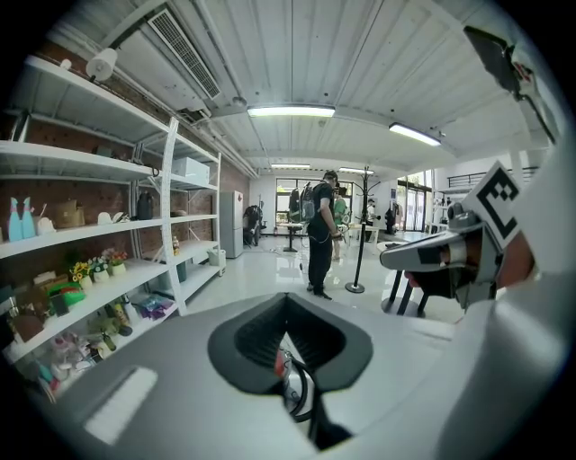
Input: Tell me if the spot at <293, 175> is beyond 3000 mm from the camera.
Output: yep
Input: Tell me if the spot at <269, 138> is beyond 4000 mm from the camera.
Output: nope
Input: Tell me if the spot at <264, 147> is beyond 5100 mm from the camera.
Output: nope
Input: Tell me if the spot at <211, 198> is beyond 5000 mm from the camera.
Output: nope
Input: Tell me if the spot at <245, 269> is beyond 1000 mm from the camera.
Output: yep
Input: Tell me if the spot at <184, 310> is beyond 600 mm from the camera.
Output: yep
